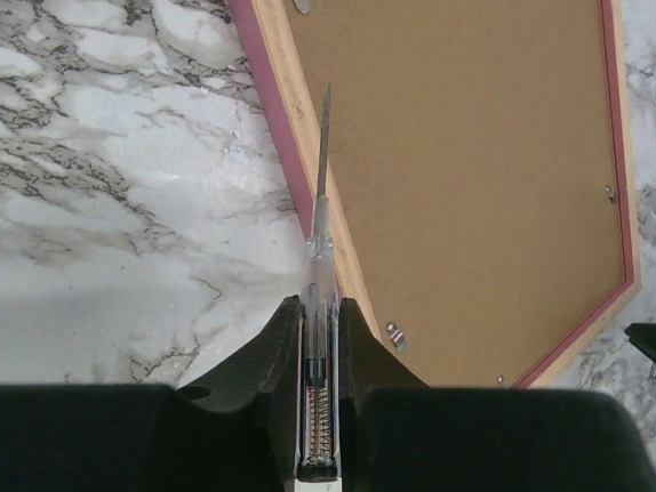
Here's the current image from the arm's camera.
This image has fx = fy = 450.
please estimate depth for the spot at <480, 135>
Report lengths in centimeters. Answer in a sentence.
The distance between the lens and the spot at <480, 135> is 29.4 centimeters.
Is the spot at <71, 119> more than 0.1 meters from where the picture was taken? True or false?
True.
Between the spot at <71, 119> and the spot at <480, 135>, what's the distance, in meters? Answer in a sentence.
The distance separating the spot at <71, 119> and the spot at <480, 135> is roughly 0.234 meters.
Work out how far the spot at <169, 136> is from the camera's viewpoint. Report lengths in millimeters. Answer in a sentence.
The spot at <169, 136> sits 196 millimeters from the camera.
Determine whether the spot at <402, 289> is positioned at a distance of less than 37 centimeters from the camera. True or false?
True.
